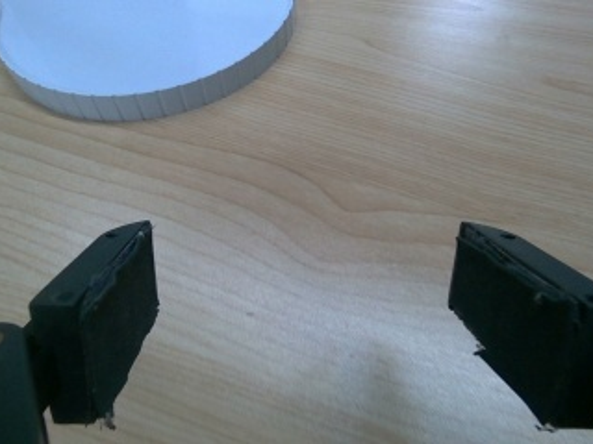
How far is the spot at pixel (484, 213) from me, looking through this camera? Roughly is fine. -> 17 centimeters
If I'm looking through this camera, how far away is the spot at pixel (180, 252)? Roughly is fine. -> 15 centimeters
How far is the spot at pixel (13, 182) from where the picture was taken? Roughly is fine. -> 17 centimeters
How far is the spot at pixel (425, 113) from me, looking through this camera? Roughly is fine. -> 19 centimeters
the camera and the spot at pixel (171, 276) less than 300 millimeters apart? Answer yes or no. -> Yes
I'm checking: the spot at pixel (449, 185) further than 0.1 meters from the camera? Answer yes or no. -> Yes
